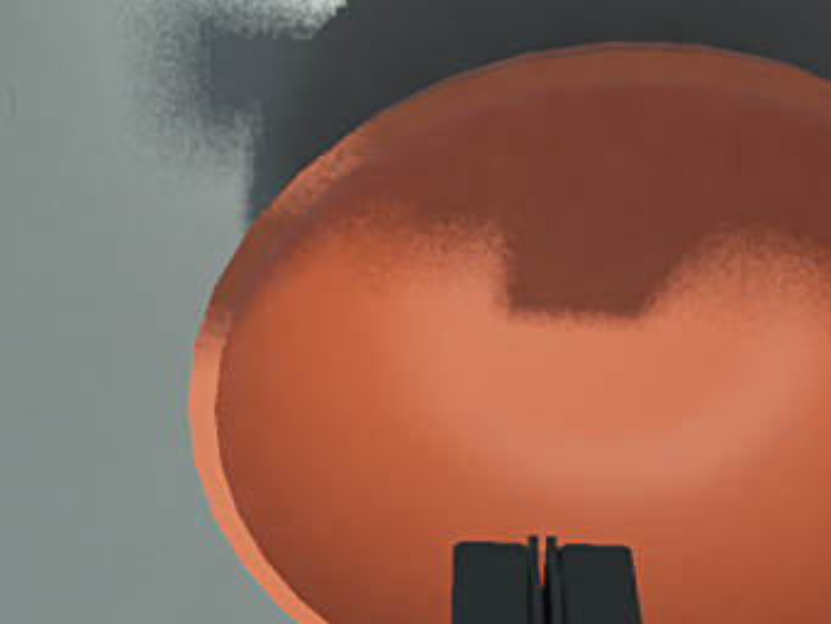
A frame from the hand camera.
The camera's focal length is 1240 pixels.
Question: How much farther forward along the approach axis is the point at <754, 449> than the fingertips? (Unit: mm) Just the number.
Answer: 41

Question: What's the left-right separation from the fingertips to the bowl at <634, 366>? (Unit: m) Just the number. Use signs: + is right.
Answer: 0.016

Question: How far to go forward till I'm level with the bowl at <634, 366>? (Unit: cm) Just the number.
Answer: 4.5

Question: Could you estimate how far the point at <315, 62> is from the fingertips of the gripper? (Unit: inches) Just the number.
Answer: 2.6

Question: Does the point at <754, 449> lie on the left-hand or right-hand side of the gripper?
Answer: right

